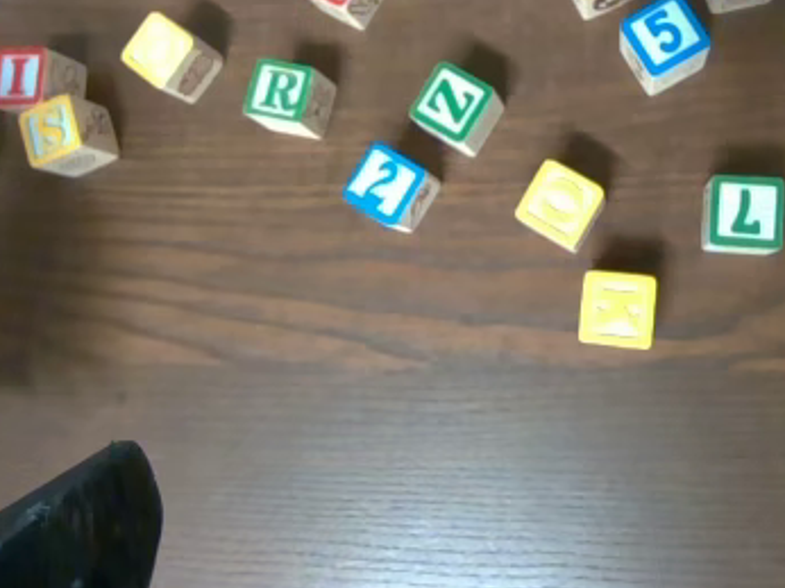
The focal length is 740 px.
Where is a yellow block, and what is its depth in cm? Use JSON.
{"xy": [618, 294], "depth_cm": 31.0}
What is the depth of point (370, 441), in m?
0.349
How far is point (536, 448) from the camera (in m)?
0.337
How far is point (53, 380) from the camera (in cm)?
38.0
